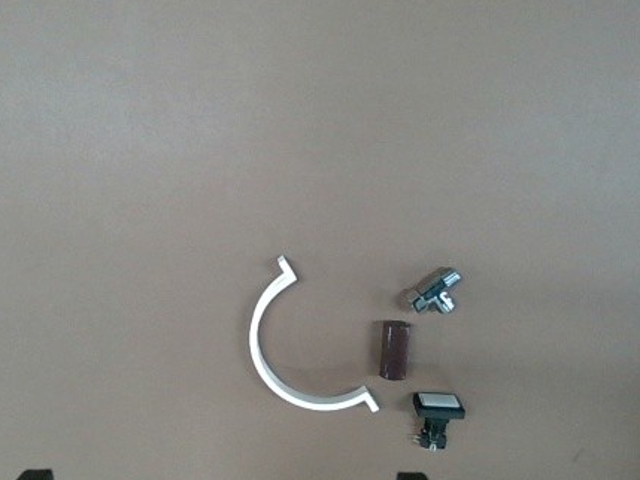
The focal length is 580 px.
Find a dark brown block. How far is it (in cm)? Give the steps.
Pixel: (394, 349)
Edges: (393, 380), (396, 321)
Span in the image = √((396 - 393)² + (380 - 321)²) = 59 px
True span ≈ 6.6 cm
Distance from the camera = focal length × true span / span in the image = 580 × 6.6 / 59 = 64.9 cm
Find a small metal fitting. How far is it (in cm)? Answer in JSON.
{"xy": [436, 289], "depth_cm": 61.9}
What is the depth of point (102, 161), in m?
0.63
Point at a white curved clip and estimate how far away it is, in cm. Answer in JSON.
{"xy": [267, 374], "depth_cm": 64.2}
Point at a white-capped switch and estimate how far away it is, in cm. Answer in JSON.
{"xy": [436, 412], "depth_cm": 62.9}
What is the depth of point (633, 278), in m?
0.62
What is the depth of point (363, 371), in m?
0.66
